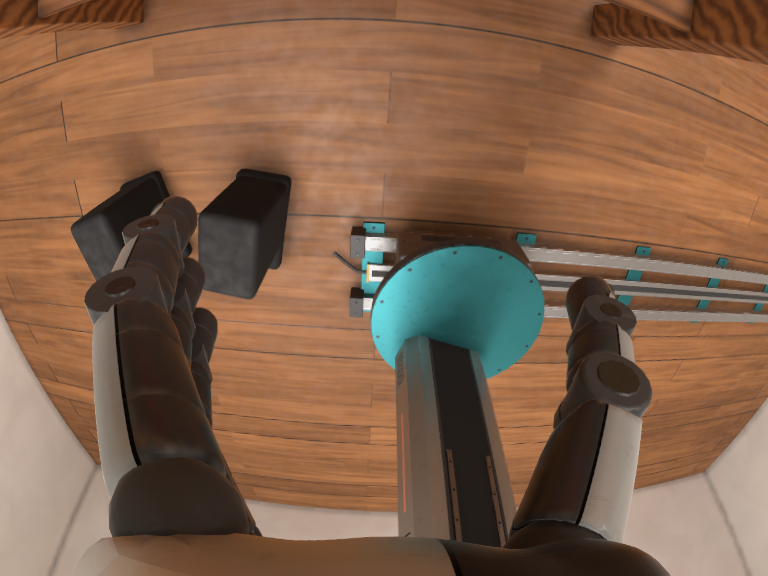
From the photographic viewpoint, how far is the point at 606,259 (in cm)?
107.1

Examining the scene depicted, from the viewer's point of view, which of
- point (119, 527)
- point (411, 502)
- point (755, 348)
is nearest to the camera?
point (119, 527)

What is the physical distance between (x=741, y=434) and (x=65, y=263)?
3895 millimetres

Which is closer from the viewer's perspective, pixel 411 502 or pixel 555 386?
pixel 411 502

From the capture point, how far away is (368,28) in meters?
0.785

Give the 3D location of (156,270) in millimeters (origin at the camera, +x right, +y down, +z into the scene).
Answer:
(-52, -4, 80)

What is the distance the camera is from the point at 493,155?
95.5cm

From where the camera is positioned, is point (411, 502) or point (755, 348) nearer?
point (411, 502)

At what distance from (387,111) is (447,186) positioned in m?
0.252

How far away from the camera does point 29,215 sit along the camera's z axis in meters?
1.017

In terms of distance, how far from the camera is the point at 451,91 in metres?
0.868

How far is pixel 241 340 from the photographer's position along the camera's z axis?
4.277ft

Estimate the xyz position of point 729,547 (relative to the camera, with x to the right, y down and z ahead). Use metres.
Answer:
(2.365, 1.776, 1.519)

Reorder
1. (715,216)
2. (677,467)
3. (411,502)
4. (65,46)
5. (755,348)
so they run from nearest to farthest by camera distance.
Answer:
1. (411,502)
2. (65,46)
3. (715,216)
4. (755,348)
5. (677,467)

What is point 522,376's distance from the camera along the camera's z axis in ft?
4.573

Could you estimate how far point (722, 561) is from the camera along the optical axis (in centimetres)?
145.2

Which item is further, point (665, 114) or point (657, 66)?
point (665, 114)

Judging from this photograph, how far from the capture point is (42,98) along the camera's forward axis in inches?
31.55

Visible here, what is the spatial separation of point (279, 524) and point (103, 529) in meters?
1.124

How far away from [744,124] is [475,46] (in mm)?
961

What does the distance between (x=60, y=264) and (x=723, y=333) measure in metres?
2.766

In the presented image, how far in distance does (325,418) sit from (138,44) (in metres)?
1.463

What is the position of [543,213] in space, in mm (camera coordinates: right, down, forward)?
(451, -211, 1040)
